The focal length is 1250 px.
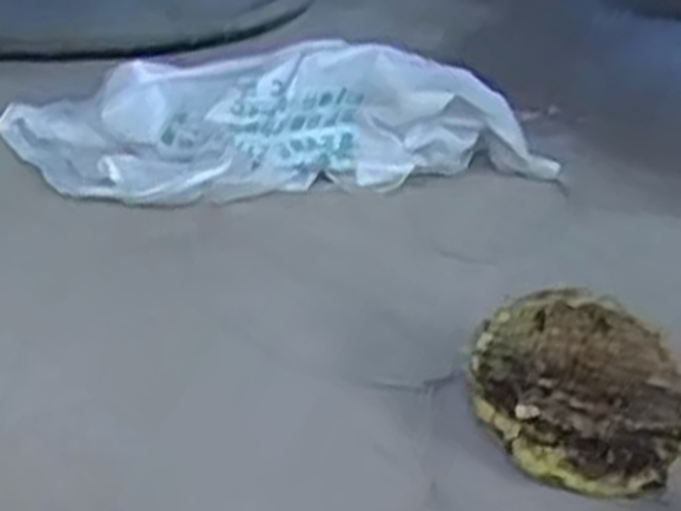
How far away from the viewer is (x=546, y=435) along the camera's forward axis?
40.85 inches

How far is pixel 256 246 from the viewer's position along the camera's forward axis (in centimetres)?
134.8

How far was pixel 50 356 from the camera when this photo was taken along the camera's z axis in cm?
122.7

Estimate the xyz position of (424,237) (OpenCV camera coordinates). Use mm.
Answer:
(98, -20, 1485)

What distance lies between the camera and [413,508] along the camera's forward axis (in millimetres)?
1030

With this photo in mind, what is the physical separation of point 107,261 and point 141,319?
0.500ft

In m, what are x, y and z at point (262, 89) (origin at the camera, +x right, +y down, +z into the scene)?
(-0.097, -0.207, 1.560)

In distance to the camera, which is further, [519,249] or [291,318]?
[519,249]

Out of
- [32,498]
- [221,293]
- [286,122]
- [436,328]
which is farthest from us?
[286,122]

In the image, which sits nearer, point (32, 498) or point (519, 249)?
point (32, 498)

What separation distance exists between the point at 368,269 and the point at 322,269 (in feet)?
0.195

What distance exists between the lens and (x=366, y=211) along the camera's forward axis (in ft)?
4.821

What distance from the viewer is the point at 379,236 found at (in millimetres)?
1447

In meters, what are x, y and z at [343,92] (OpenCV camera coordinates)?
(0.002, -0.202, 1.567)

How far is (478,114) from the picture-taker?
1.545 m

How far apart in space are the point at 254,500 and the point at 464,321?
46.8cm

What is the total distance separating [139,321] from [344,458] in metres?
0.260

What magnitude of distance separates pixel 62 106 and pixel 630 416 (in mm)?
948

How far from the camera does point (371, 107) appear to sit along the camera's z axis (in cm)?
157.3

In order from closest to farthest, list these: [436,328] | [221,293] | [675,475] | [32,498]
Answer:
[32,498] → [675,475] → [221,293] → [436,328]

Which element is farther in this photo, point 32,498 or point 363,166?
point 363,166

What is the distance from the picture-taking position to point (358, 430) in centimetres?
111.4

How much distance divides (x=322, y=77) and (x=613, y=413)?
0.710 metres
